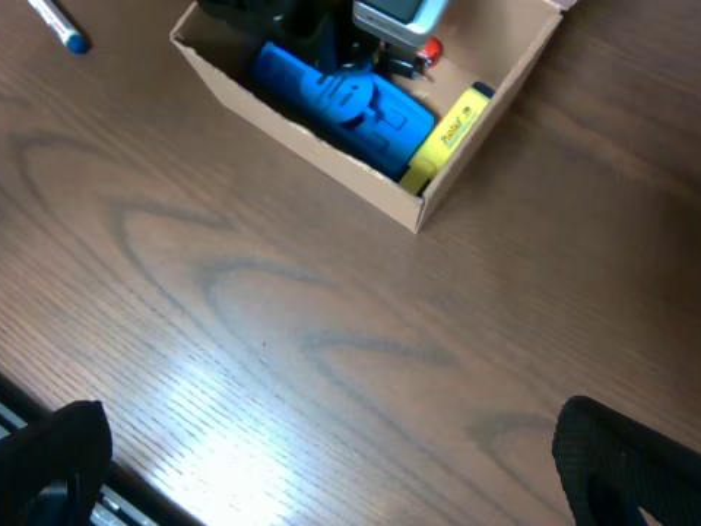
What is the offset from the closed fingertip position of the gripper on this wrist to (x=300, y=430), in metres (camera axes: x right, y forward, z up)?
(-0.032, 0.252, -0.088)

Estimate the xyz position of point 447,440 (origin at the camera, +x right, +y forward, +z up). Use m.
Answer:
(0.068, 0.338, -0.125)

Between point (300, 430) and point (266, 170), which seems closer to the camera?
point (300, 430)

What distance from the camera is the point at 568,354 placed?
34.0 centimetres

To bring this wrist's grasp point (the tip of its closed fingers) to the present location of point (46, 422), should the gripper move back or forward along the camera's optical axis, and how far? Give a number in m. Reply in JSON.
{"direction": "back", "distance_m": 0.018}

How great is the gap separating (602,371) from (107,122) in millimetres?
433

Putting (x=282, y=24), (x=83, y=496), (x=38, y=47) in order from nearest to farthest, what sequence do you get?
1. (x=83, y=496)
2. (x=282, y=24)
3. (x=38, y=47)

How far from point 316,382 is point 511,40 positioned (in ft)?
0.892

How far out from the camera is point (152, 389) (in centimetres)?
35.9

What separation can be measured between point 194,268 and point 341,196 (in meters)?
0.128

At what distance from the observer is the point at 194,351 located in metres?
0.360

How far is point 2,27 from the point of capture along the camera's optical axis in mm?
412

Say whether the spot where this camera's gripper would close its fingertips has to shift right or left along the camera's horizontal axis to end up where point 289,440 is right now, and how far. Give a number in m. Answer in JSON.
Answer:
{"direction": "left", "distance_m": 0.040}

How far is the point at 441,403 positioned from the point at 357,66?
0.251 meters

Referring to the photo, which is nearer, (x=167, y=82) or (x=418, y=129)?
(x=418, y=129)

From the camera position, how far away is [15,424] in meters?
0.346

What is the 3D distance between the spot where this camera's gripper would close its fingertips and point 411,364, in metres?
0.260

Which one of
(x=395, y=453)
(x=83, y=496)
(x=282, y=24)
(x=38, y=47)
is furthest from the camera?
(x=38, y=47)

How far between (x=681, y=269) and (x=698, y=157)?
0.084 meters

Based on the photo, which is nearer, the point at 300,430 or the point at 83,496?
the point at 83,496

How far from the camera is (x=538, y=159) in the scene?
0.360m

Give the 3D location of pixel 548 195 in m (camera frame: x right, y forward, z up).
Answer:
(0.146, 0.356, 0.050)

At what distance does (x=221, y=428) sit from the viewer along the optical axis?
0.351 meters

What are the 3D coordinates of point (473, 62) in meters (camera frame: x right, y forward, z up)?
(0.093, 0.360, 0.152)

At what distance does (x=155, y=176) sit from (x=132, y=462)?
0.226 meters

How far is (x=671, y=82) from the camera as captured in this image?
36.0 centimetres

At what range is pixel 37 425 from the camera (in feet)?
0.246
